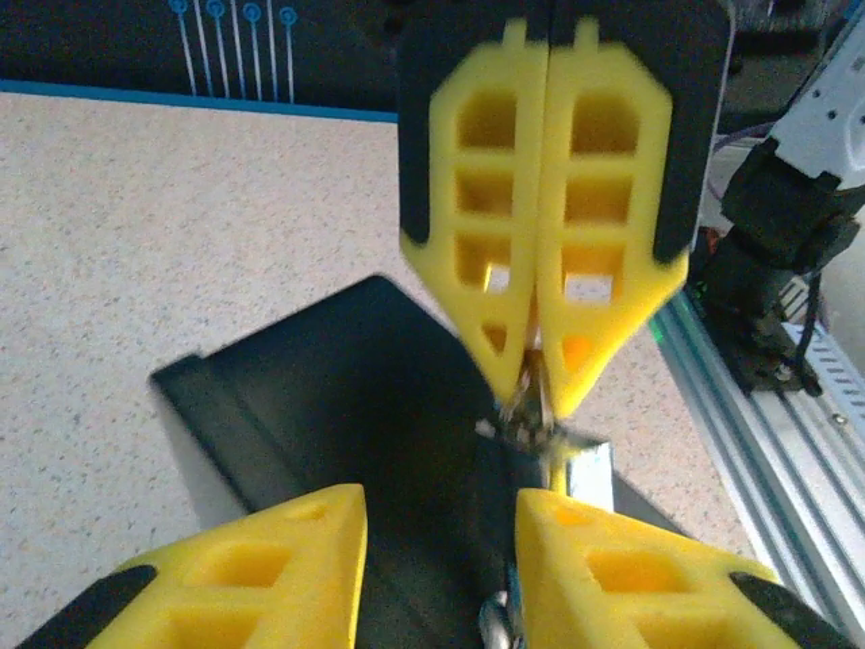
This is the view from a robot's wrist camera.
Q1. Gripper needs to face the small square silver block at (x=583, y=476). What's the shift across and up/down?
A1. right 0.027 metres, then up 0.003 metres

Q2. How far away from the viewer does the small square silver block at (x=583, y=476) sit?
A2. 0.098 metres

